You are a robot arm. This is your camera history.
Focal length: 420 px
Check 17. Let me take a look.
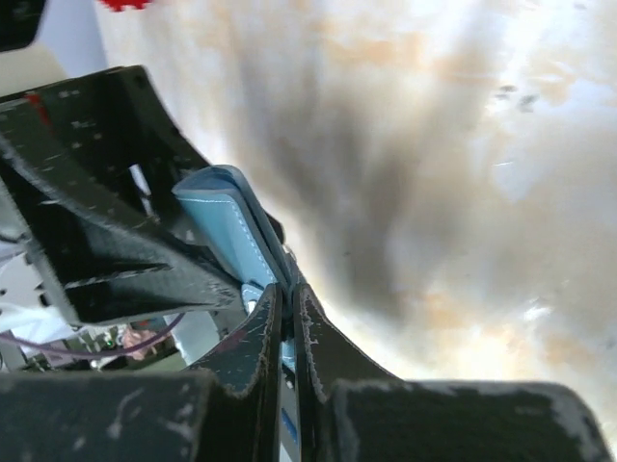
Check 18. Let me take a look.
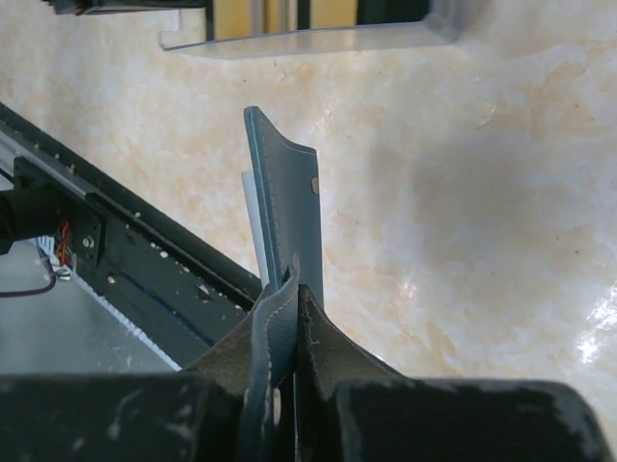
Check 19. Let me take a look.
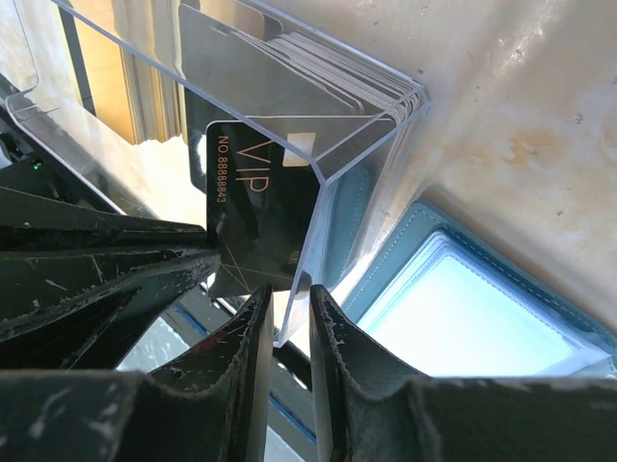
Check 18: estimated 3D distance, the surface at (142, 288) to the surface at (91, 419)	48 centimeters.
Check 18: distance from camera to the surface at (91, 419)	3 centimeters.
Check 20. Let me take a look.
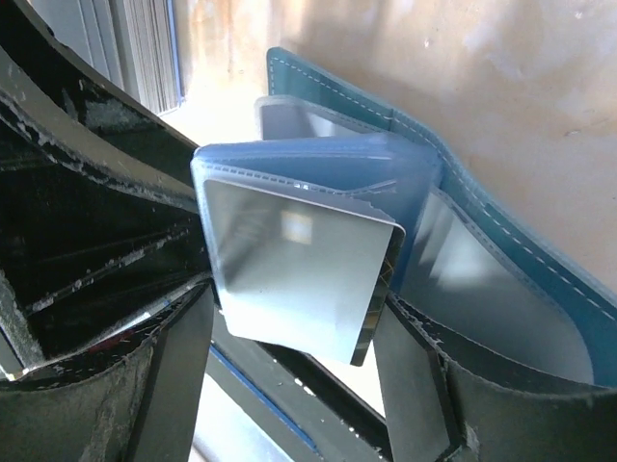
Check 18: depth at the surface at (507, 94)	25 centimeters.
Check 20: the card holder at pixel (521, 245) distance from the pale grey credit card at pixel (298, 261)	7 centimeters.
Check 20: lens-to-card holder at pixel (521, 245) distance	13 centimeters.
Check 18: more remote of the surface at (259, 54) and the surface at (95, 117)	The surface at (95, 117).
